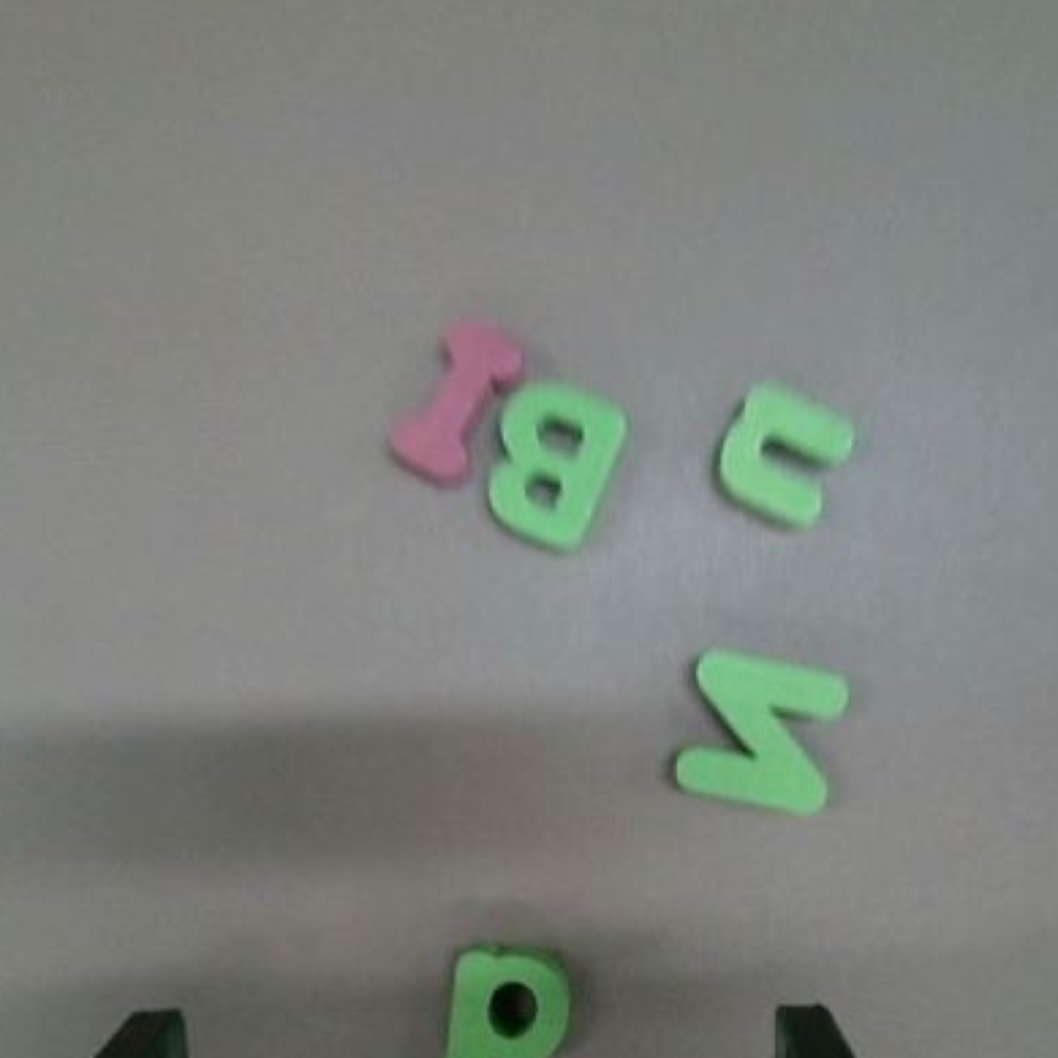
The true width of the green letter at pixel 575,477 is 0.022m.
